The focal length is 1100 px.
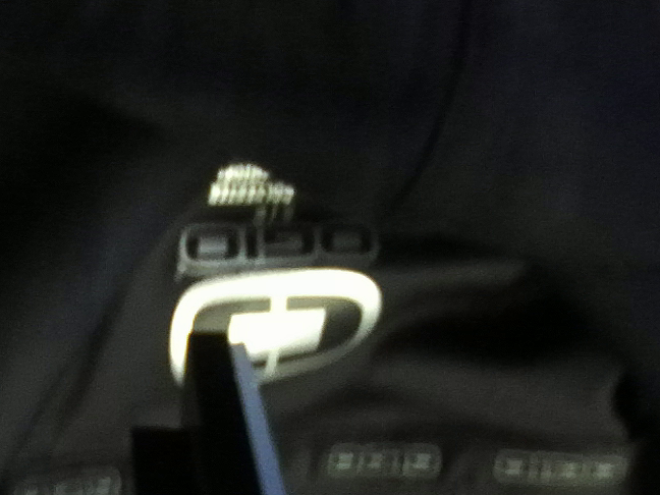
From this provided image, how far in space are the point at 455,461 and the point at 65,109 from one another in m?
0.101

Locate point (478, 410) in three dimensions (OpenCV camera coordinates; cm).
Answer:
(2.7, 3.1, 21.7)

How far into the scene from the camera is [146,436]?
0.130 metres

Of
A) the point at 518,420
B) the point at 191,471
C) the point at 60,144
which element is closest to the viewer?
the point at 191,471

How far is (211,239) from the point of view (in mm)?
197

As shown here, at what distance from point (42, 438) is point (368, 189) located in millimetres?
76

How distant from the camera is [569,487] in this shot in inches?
8.75

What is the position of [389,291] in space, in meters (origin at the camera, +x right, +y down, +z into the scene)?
(0.010, 0.008, 0.207)

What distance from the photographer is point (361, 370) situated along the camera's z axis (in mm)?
213

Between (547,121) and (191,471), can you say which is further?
(547,121)

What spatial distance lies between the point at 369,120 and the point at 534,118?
2.5cm

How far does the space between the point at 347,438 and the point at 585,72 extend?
7.8 cm

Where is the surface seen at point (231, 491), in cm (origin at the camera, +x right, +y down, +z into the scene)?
(-0.9, 2.4, 10.8)

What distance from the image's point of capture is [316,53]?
0.178m

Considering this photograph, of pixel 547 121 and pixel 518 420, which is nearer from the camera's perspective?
pixel 547 121

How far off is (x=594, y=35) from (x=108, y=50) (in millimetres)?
74

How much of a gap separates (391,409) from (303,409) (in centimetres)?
1.7

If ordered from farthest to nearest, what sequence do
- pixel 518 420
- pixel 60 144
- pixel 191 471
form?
pixel 518 420 → pixel 60 144 → pixel 191 471

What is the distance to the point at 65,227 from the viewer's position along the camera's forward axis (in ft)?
0.571

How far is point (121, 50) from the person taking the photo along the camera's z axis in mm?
173

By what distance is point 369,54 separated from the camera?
179mm

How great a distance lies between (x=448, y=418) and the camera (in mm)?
217

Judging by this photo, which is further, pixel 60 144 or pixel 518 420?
pixel 518 420
